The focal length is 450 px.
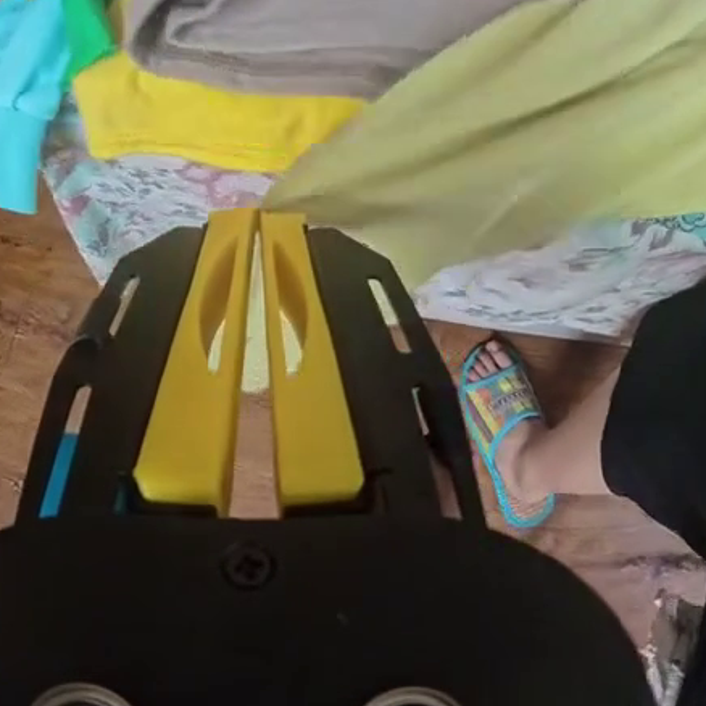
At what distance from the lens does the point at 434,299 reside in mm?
522

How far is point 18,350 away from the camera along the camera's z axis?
2.783ft

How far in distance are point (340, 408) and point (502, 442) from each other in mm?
802

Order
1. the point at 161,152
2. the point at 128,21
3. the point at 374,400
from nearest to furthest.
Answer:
1. the point at 374,400
2. the point at 128,21
3. the point at 161,152

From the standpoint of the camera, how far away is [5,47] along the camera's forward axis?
0.728ft

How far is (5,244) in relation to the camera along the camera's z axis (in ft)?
2.90

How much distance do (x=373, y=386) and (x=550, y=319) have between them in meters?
0.53

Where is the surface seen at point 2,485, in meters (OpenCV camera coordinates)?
(-0.720, 0.347, 0.800)

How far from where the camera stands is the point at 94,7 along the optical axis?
0.20 meters

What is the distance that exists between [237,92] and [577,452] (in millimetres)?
577

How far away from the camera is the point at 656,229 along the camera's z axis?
299 millimetres

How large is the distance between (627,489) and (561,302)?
0.23 m

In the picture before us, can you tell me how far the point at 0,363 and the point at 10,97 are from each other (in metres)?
0.85

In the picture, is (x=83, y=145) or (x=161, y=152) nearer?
(x=161, y=152)

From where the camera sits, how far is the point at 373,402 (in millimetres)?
81

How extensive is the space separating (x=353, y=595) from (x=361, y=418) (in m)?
0.03

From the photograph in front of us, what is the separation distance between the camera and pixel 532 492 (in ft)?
2.56

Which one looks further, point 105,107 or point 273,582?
point 105,107

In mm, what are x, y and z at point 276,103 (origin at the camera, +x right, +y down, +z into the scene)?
(-43, -147, 239)

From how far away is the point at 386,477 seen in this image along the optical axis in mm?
73

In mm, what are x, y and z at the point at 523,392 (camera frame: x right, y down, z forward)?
(310, 83, 832)

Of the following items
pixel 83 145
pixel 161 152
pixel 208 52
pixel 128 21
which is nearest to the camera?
pixel 128 21

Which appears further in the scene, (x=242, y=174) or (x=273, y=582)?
(x=242, y=174)
